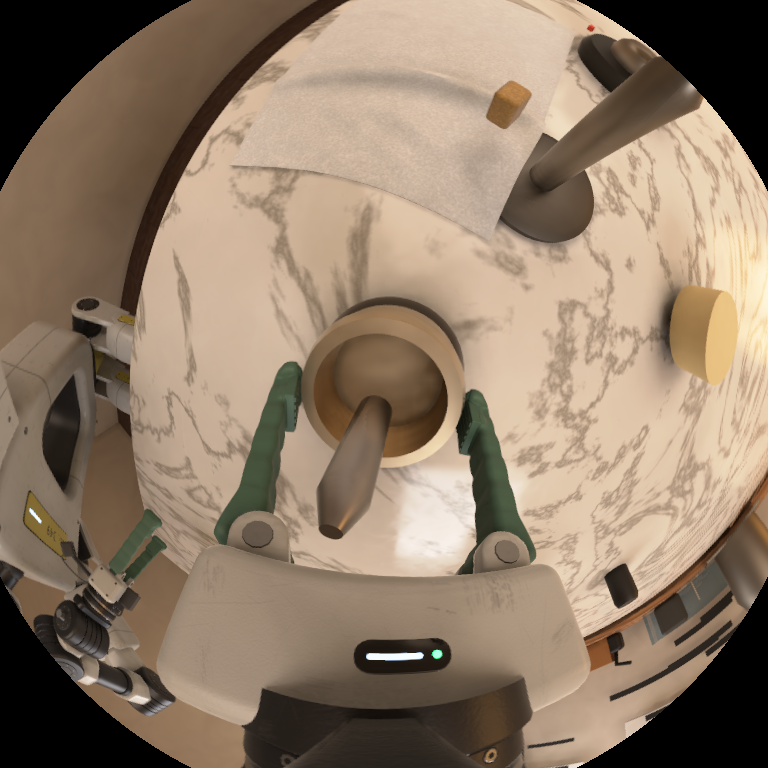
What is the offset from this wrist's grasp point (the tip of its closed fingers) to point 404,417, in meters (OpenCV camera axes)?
(0.018, 0.019, 0.034)

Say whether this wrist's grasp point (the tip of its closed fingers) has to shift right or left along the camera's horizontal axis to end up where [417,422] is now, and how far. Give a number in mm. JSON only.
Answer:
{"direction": "right", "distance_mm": 28}

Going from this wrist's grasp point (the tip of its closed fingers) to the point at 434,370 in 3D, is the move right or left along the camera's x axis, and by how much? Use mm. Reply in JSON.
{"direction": "right", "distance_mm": 39}

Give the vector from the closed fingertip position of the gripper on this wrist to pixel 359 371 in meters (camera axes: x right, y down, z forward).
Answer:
(-0.018, -0.019, 0.024)

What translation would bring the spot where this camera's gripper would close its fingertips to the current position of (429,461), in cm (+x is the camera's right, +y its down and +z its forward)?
(4.9, 7.3, 8.6)

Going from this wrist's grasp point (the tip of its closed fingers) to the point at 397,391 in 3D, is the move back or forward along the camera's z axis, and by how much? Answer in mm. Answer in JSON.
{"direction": "forward", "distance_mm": 26}

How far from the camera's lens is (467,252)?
0.609 feet

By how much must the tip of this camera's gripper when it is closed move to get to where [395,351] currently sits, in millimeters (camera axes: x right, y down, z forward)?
(10, -33, 15)

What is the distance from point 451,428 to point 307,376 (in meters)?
0.098

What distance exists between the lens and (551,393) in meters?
0.217

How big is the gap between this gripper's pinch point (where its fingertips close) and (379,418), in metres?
0.052

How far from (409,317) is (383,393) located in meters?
0.076

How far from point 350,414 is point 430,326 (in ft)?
0.334

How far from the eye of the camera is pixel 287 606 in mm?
36

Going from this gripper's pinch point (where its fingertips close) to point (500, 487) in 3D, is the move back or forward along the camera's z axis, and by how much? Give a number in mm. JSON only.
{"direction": "back", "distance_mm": 81}

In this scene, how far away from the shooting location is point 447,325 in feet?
0.630

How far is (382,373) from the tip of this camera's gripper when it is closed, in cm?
2.8

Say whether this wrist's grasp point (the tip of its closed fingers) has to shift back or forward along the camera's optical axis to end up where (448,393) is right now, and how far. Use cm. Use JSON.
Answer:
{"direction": "back", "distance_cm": 2.5}

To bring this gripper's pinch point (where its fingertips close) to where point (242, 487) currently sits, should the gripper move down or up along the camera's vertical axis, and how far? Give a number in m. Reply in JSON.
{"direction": "down", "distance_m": 0.027}

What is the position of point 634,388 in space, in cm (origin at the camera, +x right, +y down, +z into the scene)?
(28.7, 0.5, 19.8)
